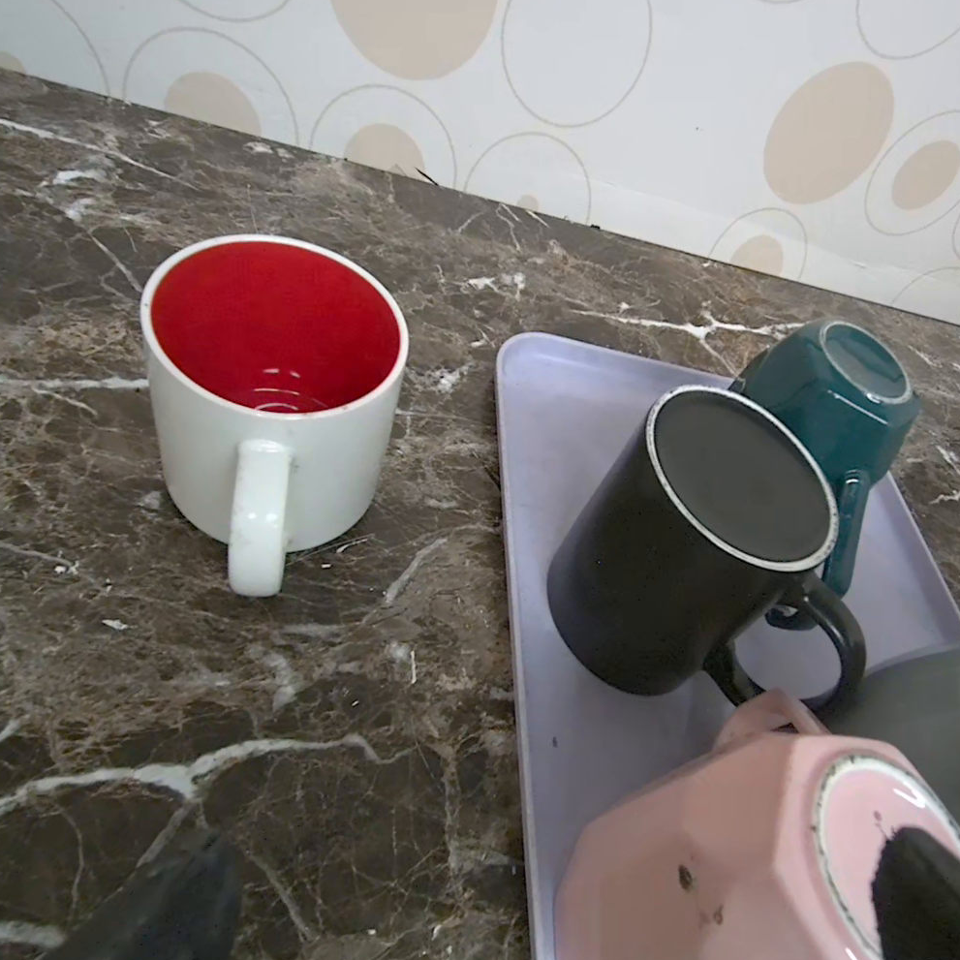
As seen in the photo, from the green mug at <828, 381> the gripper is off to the left.
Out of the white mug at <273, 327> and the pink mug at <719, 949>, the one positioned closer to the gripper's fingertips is the pink mug.
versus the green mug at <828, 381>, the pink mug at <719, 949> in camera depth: closer
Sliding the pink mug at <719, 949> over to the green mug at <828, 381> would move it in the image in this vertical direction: up.
